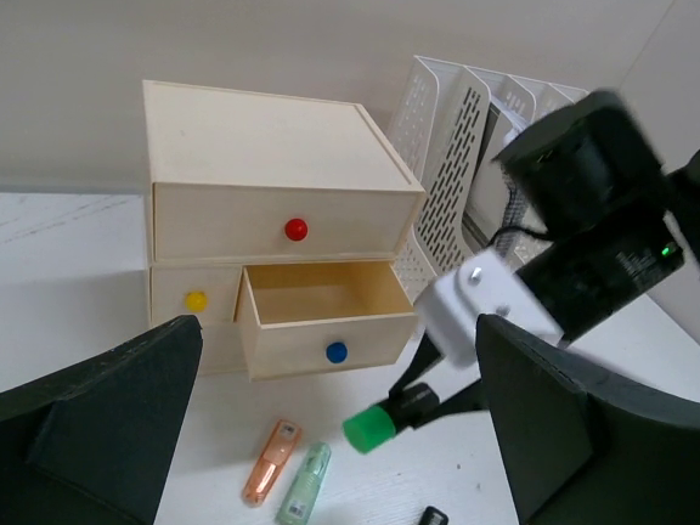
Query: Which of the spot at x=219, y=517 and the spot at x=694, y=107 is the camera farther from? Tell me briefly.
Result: The spot at x=694, y=107, by depth.
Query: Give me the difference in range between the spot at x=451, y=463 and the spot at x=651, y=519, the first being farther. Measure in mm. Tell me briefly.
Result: Around 436 mm deeper.
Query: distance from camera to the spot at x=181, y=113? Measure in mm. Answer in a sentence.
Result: I'd say 417 mm.
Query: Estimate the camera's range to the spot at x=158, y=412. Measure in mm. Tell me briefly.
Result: Close to 117 mm.
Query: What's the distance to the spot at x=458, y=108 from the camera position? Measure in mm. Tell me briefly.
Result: 684 mm, roughly.
